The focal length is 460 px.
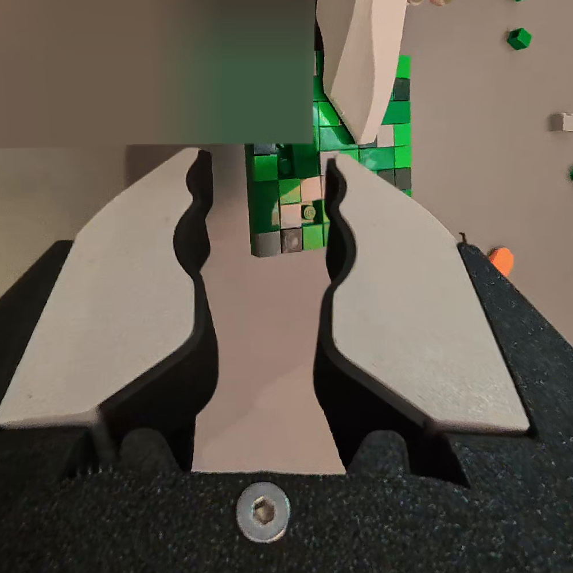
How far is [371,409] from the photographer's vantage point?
0.242ft

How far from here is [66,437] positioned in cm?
6.4

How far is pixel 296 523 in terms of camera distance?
2.17 inches

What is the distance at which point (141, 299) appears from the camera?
0.264ft

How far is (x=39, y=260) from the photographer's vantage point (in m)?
0.09

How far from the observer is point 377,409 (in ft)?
0.24

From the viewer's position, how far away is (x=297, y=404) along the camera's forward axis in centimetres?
25.7

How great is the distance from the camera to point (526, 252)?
0.30 metres

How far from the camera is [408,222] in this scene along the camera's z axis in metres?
0.10
